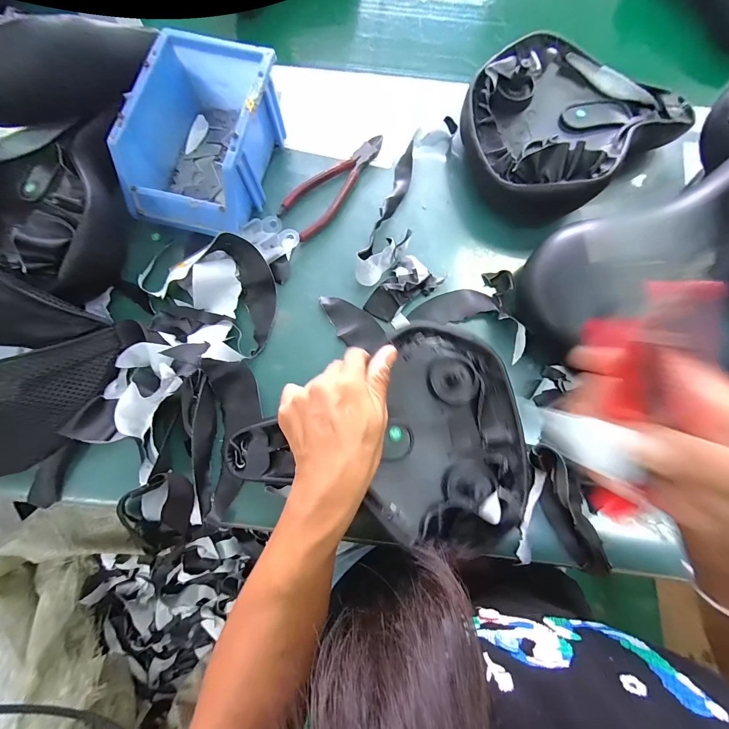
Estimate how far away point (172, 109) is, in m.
0.299
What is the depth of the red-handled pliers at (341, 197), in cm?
36.8
